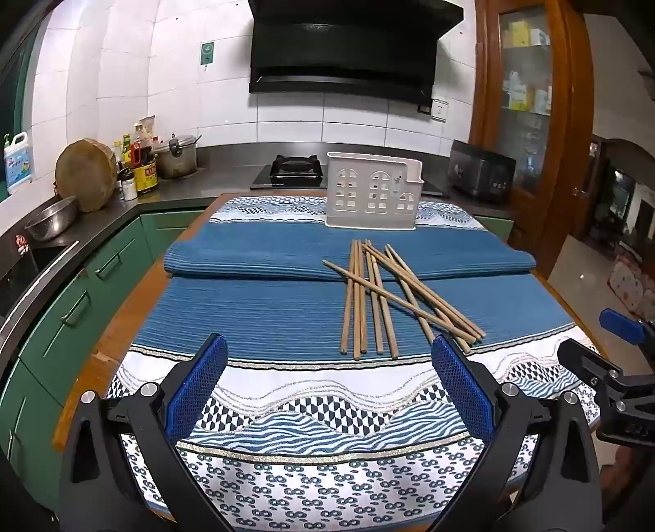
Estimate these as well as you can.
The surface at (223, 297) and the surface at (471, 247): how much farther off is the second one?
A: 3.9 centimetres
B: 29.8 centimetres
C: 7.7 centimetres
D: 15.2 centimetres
D: 15.2 centimetres
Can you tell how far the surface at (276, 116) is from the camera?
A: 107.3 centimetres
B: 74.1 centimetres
A: 107.3 centimetres
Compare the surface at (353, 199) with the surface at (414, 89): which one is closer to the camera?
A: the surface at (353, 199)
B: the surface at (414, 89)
A: the surface at (353, 199)
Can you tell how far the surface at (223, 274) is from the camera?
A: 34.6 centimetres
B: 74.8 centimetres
A: 34.6 centimetres
